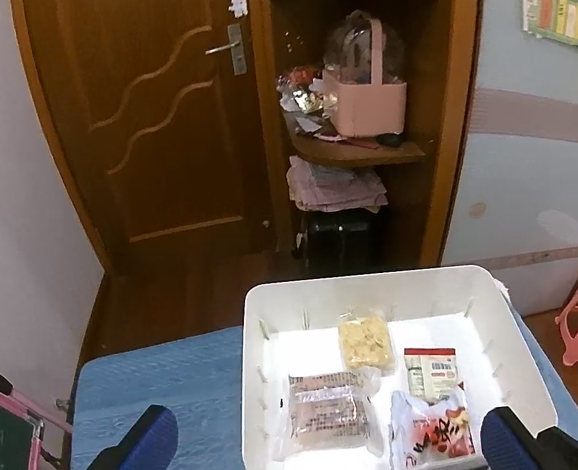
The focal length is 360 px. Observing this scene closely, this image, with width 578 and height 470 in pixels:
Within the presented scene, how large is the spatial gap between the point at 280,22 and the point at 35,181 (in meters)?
1.007

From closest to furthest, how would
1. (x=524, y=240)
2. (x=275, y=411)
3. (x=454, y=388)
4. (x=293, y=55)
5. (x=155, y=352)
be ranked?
(x=454, y=388)
(x=275, y=411)
(x=155, y=352)
(x=524, y=240)
(x=293, y=55)

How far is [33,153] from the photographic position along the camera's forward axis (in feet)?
3.553

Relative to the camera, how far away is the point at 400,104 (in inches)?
33.20

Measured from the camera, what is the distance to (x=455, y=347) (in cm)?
42.9

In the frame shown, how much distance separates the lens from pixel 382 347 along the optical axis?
41.6cm

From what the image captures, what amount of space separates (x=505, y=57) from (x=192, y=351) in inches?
32.76

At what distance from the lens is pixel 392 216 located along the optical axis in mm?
1110

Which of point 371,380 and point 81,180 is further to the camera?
point 81,180

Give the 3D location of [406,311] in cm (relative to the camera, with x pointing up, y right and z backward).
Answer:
(-10.0, 16.0, -46.6)

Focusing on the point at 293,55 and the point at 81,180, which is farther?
the point at 81,180

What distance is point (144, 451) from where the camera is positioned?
0.262 ft

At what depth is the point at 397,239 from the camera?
1.094m

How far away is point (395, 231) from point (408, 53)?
0.548 meters

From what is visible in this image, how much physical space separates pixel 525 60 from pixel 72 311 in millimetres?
1646

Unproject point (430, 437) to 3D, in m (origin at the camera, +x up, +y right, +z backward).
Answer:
(-0.192, 0.137, -0.292)

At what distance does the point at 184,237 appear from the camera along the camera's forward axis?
157.4 centimetres

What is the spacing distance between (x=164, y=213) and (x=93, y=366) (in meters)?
1.101

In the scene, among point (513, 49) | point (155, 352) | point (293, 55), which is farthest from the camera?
point (293, 55)

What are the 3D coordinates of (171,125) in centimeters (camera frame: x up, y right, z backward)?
(42.4, -44.4, -128.3)

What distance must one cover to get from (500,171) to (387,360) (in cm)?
66.7

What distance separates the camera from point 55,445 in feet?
2.751

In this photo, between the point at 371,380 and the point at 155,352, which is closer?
the point at 371,380
